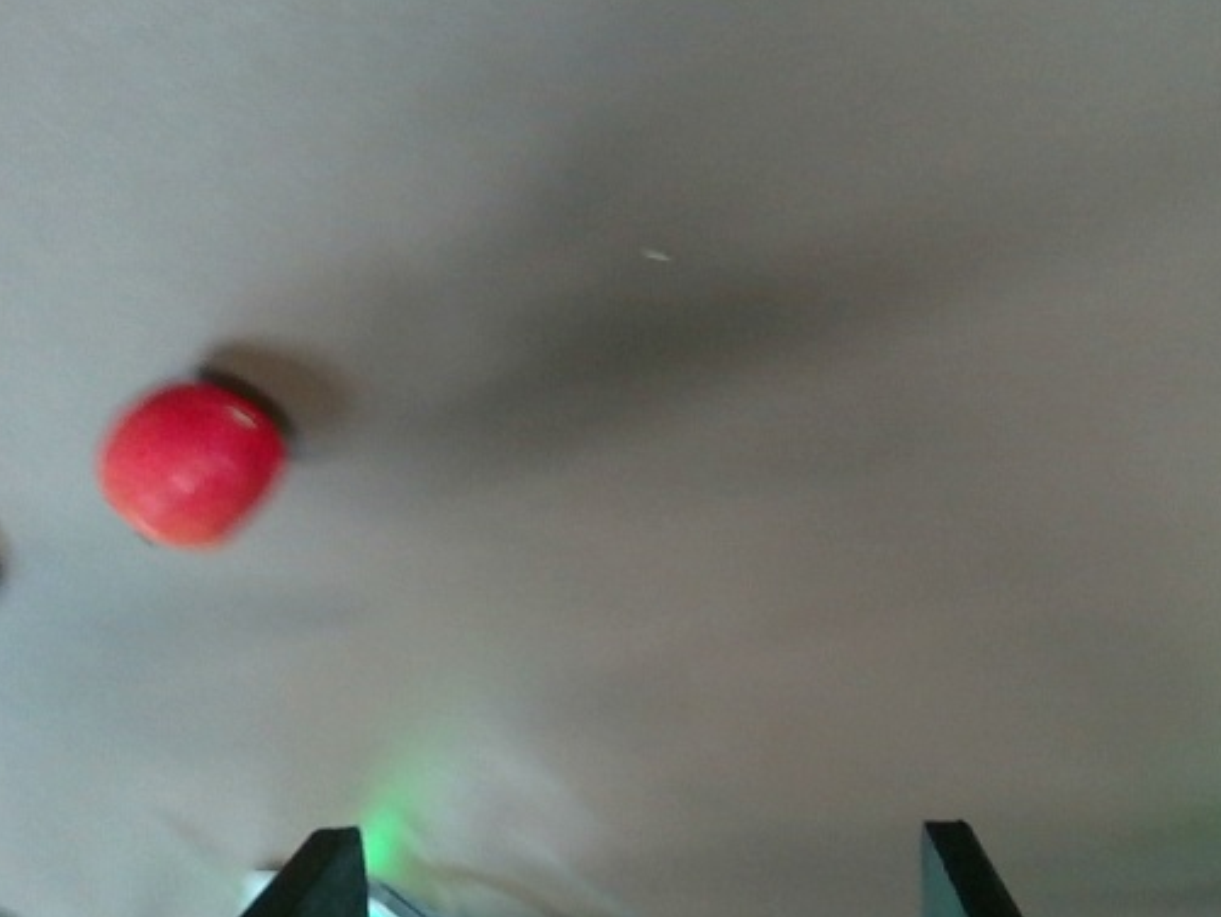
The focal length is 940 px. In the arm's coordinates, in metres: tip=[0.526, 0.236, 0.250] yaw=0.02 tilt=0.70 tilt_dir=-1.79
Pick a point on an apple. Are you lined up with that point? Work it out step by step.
Apple: at (190, 463)
Spot straight below the gripper: (800, 178)
Offset right in the image ≈ -0.254 m
Offset up in the image ≈ -0.123 m
Image right, in the arm's axes = (cos(yaw), sin(yaw)) = (cos(0.02), sin(0.02)) = (1.000, 0.020)
Image up, in the arm's axes = (-sin(yaw), cos(yaw)) = (-0.020, 1.000)
Move = offset right · image right + offset up · image up = -0.254 · (1.000, 0.020) + (-0.123) · (-0.020, 1.000) = (-0.252, -0.128) m
Target = tip + move = (0.526, 0.236) + (-0.252, -0.128) = (0.274, 0.108) m
Length of the move = √((-0.252)² + (-0.128)²) = 0.283 m
Lined up (within 0.02 m)? 0.283 ≥ 0.02, so no
